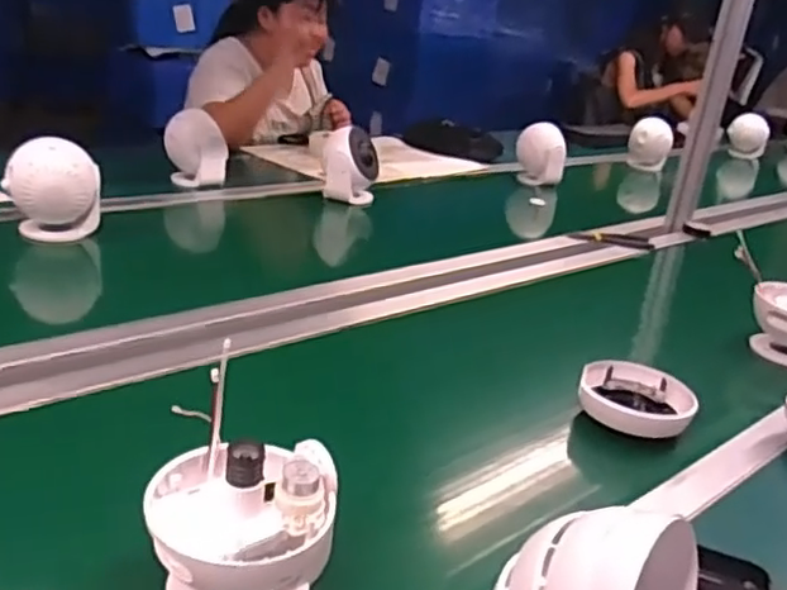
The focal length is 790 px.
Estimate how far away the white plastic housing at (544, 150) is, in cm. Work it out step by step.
Endpoints: (541, 121), (541, 185)
Physical size ~ 14.9 cm
Apparent size = 185 - 121 = 64 px
Distance from the camera = focal length * physical size / apparent size = 790 * 14.9 / 64 = 183.9 cm
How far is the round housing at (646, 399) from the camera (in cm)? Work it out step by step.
Endpoints: (579, 382), (695, 416)
Physical size ~ 12.5 cm
Apparent size = sqrt((695 - 579)**2 + (416 - 382)**2) = 121 px
Distance from the camera = focal length * physical size / apparent size = 790 * 12.5 / 121 = 81.6 cm
